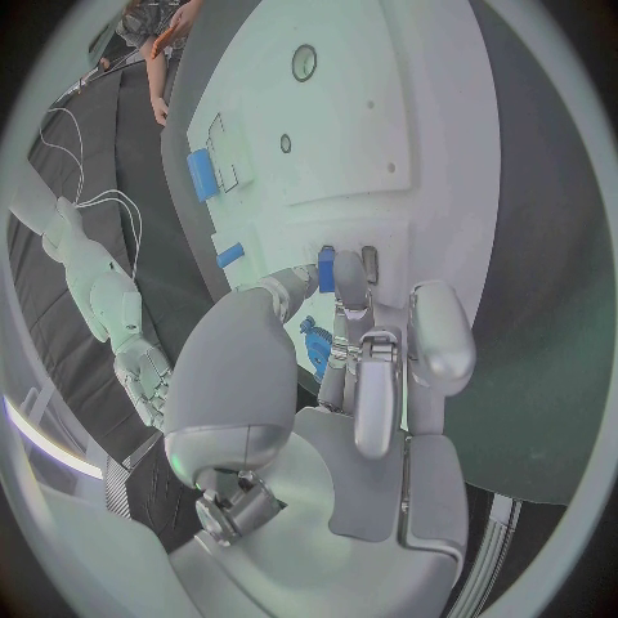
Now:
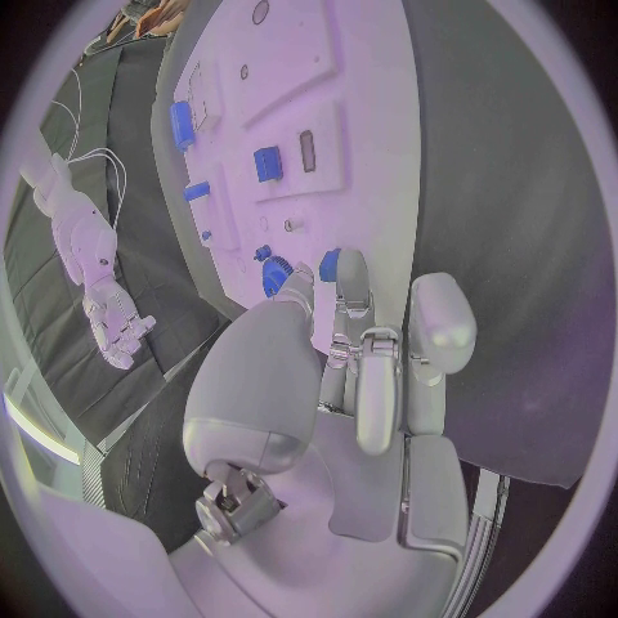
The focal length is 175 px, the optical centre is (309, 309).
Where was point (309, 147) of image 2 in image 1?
[372, 262]
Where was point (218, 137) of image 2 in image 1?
[250, 200]
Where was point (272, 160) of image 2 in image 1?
[329, 264]
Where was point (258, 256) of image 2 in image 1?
[303, 330]
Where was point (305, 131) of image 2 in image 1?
[369, 247]
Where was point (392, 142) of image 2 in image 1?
[456, 278]
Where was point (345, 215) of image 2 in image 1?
[400, 324]
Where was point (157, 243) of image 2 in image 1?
[177, 269]
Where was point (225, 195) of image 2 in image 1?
[263, 261]
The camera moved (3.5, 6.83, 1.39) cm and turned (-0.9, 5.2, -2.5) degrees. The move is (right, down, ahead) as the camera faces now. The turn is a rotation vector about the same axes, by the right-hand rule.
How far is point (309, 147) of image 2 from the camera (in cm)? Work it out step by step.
In image 1: (372, 262)
Lens distortion: too large to triangulate
Depth by eye ≈ 10.7 cm
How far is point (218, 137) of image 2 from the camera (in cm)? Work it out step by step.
In image 1: (250, 200)
Lens distortion: too large to triangulate
Depth by eye ≈ 16.9 cm
